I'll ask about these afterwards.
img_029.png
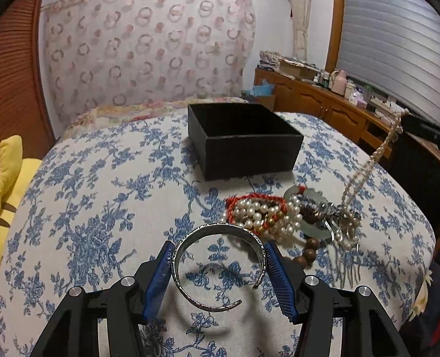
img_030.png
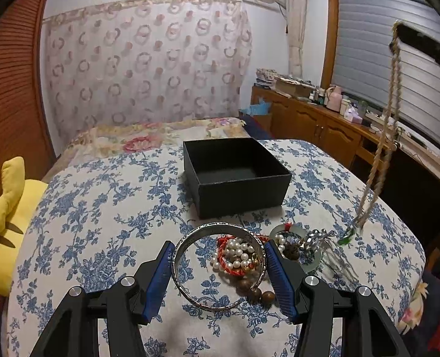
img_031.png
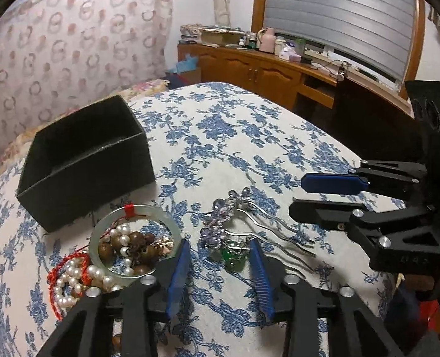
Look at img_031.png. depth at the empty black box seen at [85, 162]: 0.118 m
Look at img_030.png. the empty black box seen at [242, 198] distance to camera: 0.238 m
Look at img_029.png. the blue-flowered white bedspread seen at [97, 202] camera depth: 0.185 m
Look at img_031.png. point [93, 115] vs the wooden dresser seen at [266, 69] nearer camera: point [93, 115]
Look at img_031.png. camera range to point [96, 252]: 0.109 m
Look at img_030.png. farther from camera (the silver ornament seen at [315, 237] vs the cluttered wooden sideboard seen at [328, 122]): the cluttered wooden sideboard
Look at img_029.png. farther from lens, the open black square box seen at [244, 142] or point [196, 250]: the open black square box seen at [244, 142]
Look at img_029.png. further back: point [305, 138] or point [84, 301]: point [305, 138]
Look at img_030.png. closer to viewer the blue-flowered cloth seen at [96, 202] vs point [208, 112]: the blue-flowered cloth seen at [96, 202]
